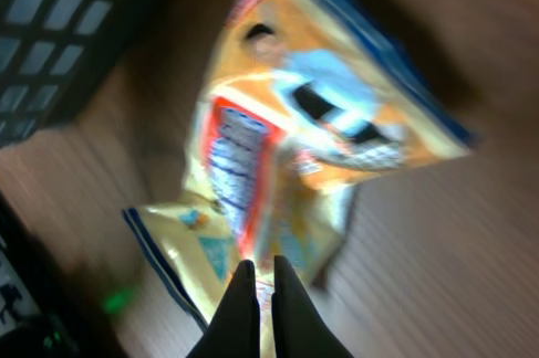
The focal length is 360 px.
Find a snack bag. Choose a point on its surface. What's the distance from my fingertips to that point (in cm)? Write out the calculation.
Where the fingertips would meet: pixel (252, 289), depth ≈ 9.5 cm
Snack bag: pixel (319, 115), depth ≈ 16.6 cm
Ahead = object depth − fingertip depth = 16.6 − 9.5 = 7.1 cm
Right of the fingertips ≈ 3.0 cm
Down from the fingertips ≈ -5.4 cm
Total distance = √(ahead² + right² + down²) = √(7.1² + 3.0² + (-5.4)²) = 9.4 cm
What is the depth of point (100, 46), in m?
0.26
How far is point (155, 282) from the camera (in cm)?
29.1
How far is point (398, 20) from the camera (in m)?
0.20
